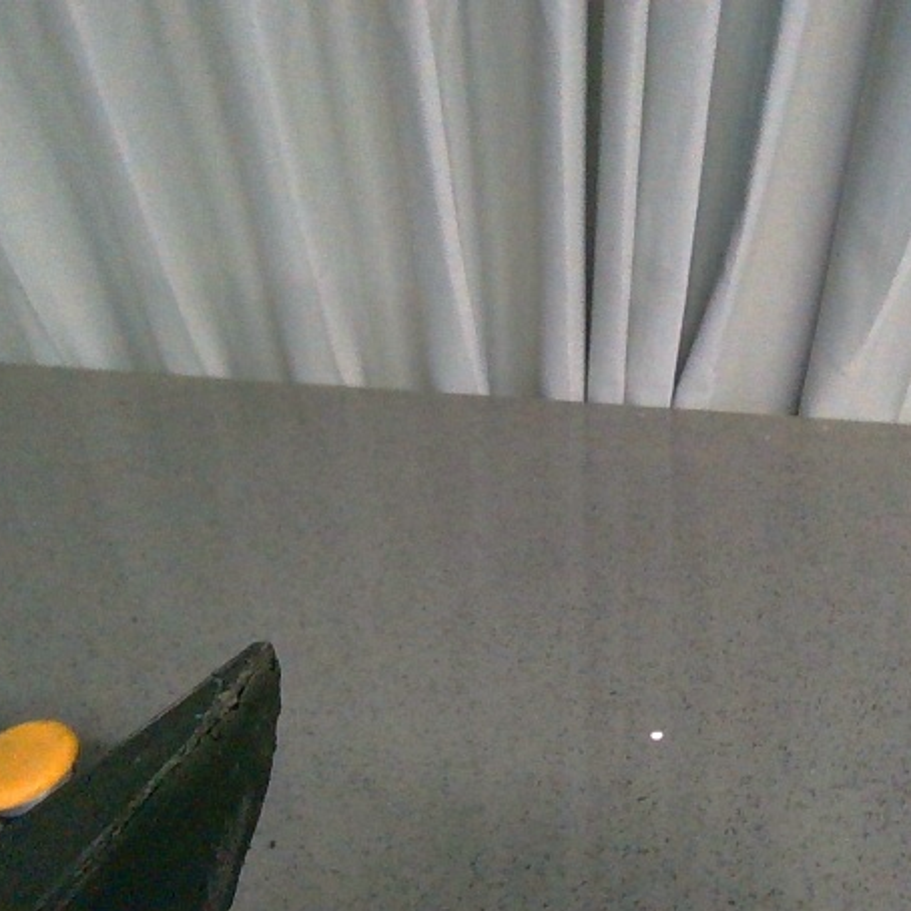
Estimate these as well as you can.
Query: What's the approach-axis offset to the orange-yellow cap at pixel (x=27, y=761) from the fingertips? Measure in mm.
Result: 124 mm or so.
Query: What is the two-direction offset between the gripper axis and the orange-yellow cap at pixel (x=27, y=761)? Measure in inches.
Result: The gripper should go 7.8 in to the left and 6.3 in down.
